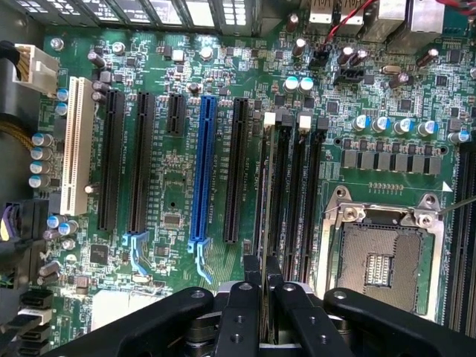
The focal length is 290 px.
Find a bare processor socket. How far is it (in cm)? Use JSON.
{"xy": [383, 256], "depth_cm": 18.4}
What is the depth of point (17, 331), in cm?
17.6
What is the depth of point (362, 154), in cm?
18.1
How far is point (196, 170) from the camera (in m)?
0.181
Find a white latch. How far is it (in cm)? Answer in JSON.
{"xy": [270, 117], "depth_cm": 17.0}
